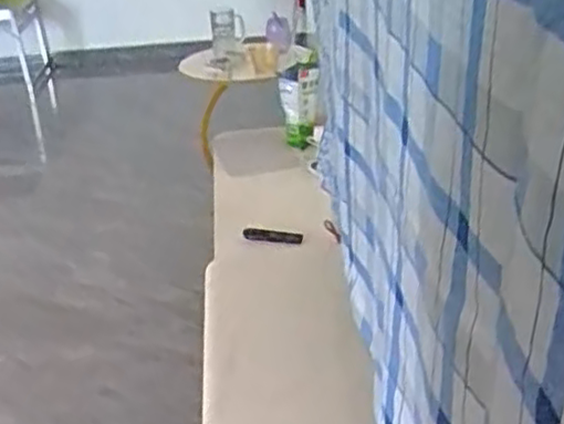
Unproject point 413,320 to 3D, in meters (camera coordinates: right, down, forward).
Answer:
(0.115, 0.095, 0.638)

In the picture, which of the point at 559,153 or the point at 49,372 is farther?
the point at 49,372

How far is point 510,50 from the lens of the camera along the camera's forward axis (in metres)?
0.36

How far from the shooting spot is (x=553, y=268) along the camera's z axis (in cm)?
29.9

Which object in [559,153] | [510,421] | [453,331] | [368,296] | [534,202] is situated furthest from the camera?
[368,296]

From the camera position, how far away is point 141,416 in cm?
183.3

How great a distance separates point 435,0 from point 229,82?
218.0 centimetres

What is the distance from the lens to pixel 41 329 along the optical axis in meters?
2.05

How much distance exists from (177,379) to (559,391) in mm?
1718

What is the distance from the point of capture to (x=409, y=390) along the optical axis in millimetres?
661

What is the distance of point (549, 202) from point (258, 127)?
2174 mm

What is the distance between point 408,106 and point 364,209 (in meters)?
0.35

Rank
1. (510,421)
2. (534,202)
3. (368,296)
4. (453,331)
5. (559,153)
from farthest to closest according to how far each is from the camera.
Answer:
1. (368,296)
2. (453,331)
3. (510,421)
4. (534,202)
5. (559,153)

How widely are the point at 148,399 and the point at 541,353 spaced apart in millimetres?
1720

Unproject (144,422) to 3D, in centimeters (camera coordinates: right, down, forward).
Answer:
(-34.5, 52.7, 180.8)

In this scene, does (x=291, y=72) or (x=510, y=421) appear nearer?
(x=510, y=421)

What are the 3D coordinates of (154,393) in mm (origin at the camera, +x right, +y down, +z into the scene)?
(-341, 484, 1924)

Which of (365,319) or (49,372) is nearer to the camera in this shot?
(365,319)

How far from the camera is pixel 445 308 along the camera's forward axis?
1.611 ft

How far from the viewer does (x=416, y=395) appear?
0.64m

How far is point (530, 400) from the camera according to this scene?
1.083 feet

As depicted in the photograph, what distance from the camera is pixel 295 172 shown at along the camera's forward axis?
2008 mm

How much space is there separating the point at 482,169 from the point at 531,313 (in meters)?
0.11
